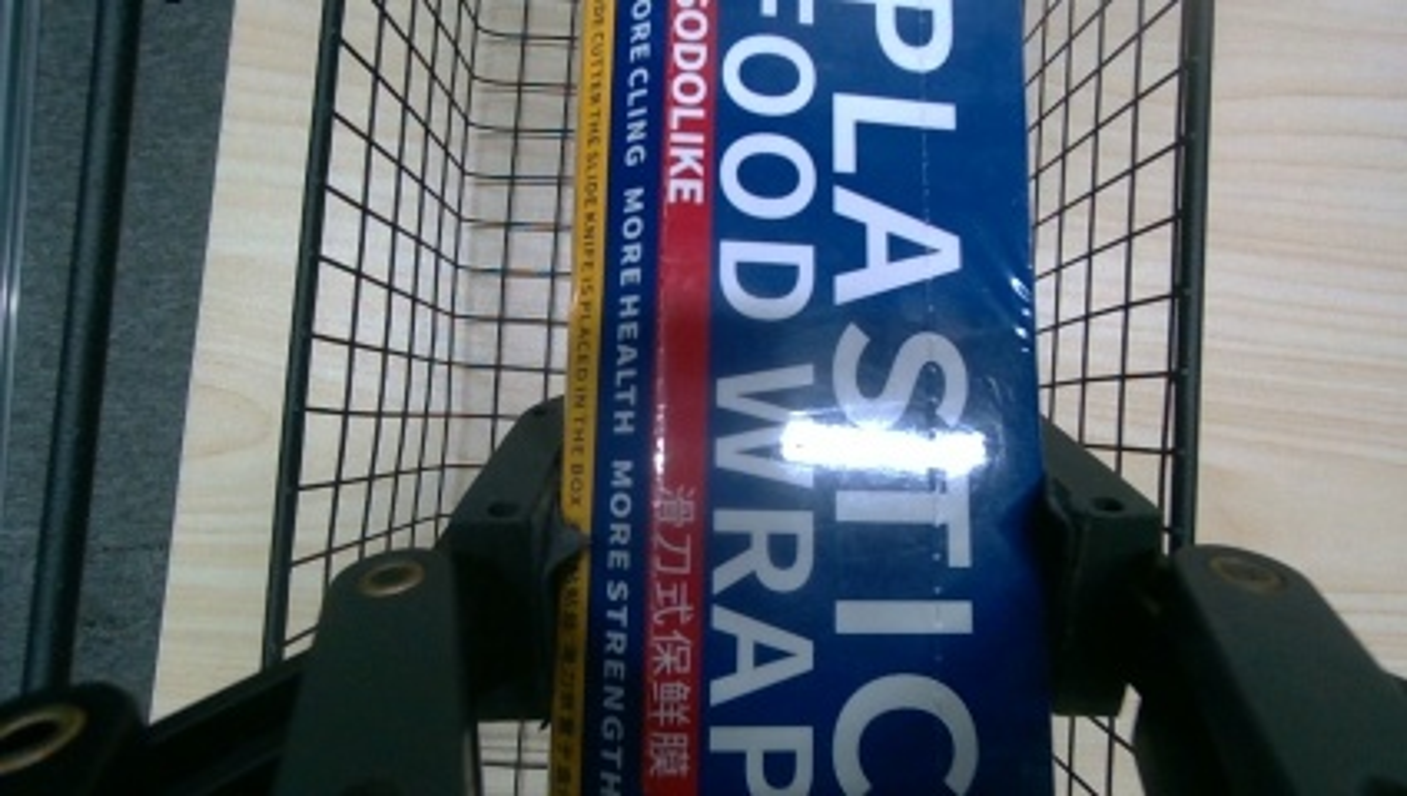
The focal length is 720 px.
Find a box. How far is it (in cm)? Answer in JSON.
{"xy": [804, 645], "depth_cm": 7.2}
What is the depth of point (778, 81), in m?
0.080
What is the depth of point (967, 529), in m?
0.076
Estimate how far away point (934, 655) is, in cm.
7.4
